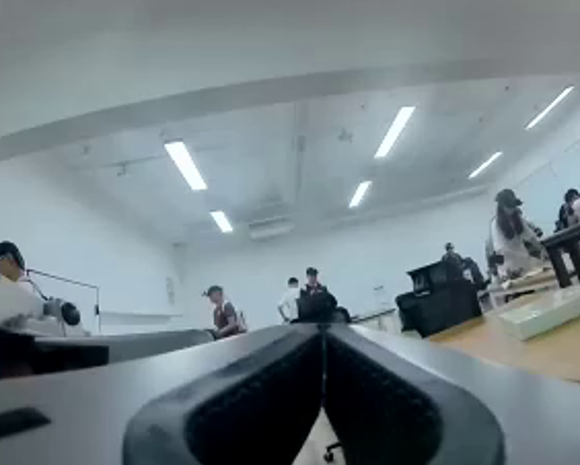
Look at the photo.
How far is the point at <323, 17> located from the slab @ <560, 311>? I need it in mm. 1930
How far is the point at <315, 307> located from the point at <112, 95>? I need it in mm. 2011
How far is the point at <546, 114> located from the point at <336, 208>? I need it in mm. 4501
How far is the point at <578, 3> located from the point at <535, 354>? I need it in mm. 3805
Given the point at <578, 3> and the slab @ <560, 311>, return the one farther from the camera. point at <578, 3>
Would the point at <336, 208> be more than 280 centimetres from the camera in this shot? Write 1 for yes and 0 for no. 1
